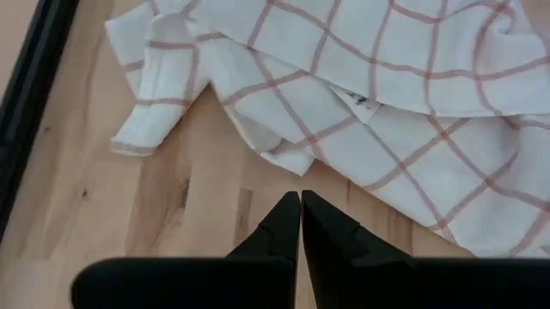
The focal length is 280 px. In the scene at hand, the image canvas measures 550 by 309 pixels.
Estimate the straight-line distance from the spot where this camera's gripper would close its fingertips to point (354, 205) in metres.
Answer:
0.149

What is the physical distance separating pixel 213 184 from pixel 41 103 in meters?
0.182

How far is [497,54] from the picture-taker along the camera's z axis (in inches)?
10.16

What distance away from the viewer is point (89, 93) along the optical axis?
265 millimetres

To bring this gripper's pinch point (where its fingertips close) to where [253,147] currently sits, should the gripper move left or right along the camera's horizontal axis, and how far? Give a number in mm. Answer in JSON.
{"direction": "left", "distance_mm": 30}

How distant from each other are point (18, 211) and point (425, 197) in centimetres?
35.3

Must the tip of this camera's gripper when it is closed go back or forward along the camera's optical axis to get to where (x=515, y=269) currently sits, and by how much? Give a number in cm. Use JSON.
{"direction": "back", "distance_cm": 7.4}

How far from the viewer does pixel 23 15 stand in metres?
0.284

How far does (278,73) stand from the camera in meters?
0.233

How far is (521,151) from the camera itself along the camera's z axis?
24.6 centimetres

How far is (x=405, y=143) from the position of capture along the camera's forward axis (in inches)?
9.99

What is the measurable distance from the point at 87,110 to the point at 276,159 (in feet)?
0.617

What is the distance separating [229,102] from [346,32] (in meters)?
0.128

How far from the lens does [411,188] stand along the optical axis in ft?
0.788

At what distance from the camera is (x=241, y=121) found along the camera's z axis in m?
0.229

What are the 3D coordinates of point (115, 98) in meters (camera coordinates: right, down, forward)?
(-0.155, -0.057, 0.265)

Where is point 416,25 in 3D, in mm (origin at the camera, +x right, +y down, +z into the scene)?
(139, -133, 277)

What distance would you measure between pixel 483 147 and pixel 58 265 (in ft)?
1.278

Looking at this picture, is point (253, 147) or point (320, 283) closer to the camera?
point (320, 283)

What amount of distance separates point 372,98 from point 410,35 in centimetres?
8.3

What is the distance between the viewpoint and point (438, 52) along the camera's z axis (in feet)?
0.883

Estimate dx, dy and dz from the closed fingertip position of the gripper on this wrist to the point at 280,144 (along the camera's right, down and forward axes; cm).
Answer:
(-0.7, -3.0, 12.3)

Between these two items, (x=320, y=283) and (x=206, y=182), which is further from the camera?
(x=206, y=182)

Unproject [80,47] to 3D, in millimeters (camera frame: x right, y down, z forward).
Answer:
(-199, -111, 278)

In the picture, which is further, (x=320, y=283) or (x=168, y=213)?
(x=168, y=213)
